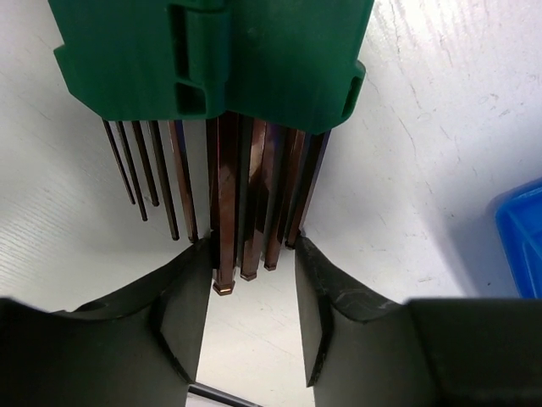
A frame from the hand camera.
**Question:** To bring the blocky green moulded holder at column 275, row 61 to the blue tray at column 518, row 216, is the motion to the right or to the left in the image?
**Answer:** right

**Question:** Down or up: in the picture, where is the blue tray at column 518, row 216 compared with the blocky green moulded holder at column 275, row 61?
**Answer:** down

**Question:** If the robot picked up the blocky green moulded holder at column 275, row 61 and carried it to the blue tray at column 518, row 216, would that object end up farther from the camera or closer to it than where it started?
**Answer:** farther

